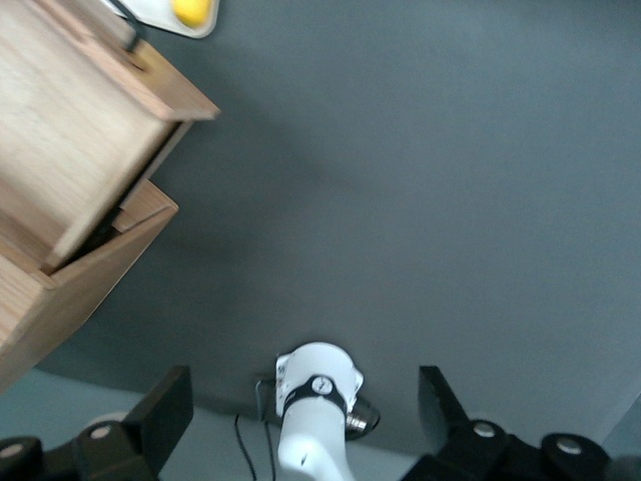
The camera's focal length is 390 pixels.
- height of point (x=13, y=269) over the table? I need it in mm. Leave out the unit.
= 338
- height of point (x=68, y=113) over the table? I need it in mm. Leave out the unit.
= 277
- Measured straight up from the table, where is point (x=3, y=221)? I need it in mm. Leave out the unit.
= 305
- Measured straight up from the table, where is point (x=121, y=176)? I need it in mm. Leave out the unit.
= 308
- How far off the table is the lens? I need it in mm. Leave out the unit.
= 683
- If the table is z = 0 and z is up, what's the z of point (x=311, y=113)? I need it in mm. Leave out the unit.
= 0
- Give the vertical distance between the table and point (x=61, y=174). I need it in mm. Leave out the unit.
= 262
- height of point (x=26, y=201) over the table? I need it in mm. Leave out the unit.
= 265
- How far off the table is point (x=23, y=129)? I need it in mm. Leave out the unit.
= 268
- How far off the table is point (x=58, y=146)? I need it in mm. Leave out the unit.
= 268
